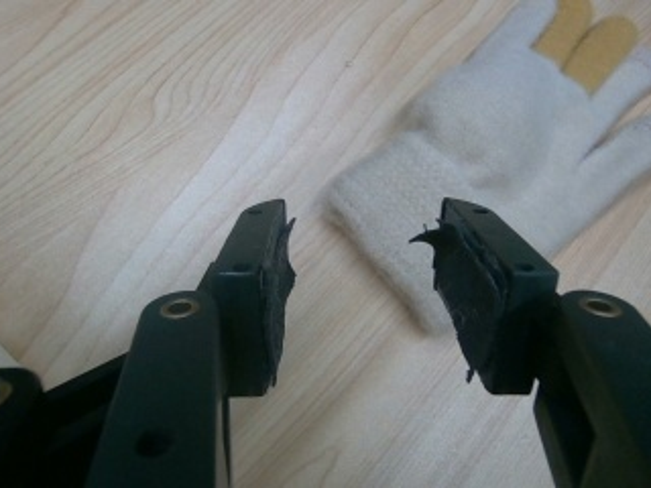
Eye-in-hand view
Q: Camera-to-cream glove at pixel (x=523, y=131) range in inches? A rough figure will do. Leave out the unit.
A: 7
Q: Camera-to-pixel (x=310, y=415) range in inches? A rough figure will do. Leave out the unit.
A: 6
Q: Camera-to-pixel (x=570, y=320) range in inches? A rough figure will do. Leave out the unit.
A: 3
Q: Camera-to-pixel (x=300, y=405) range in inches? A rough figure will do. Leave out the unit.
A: 6
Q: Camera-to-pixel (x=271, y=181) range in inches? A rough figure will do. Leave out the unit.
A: 7
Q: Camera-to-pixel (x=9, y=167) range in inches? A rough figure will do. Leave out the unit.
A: 7
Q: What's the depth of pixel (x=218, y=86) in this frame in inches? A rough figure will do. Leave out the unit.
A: 8
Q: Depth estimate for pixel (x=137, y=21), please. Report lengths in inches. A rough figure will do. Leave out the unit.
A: 8
